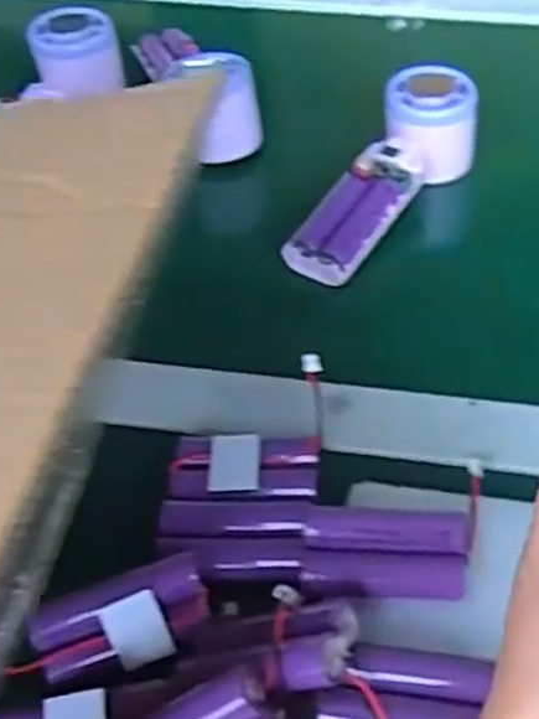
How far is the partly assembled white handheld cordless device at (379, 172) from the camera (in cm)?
54.5
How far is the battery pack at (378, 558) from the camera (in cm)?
36.4
